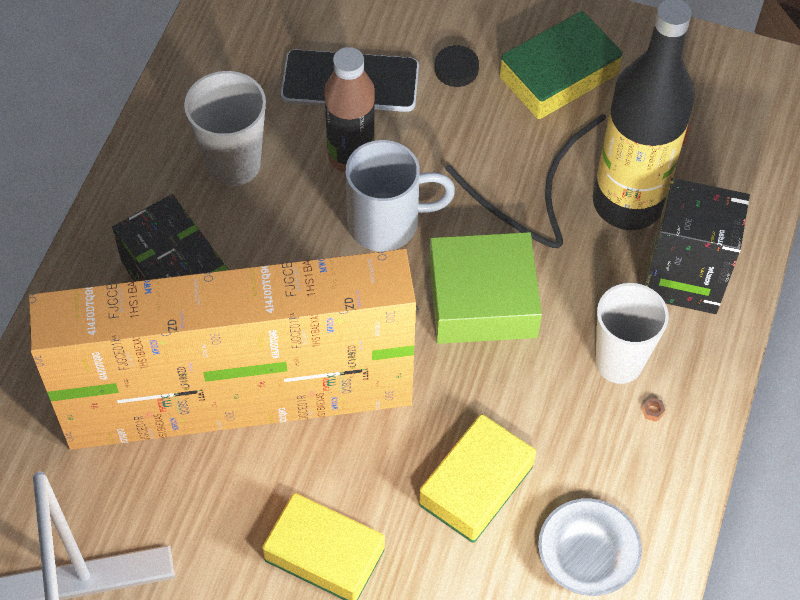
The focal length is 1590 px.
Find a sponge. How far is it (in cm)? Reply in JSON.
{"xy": [560, 64], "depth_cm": 171.9}
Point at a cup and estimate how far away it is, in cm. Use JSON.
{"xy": [225, 114], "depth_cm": 166.9}
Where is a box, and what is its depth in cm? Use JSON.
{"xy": [227, 348], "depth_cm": 140.0}
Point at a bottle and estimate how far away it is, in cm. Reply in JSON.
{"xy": [646, 126], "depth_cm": 150.5}
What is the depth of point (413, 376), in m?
1.570
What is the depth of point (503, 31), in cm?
179.0
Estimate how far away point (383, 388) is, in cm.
151.3
